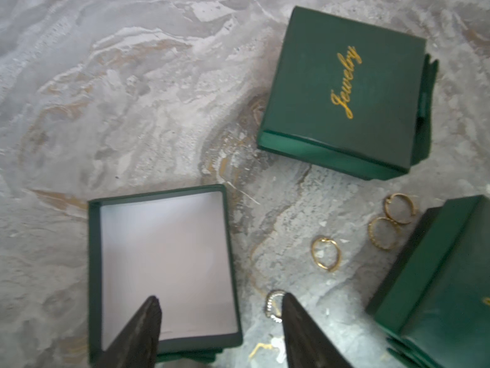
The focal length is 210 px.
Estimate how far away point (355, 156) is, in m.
0.116
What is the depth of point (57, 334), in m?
0.132
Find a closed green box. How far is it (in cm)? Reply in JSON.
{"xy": [461, 285], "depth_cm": 10.4}
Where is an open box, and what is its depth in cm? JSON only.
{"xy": [163, 265], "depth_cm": 13.9}
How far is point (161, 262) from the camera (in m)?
0.140
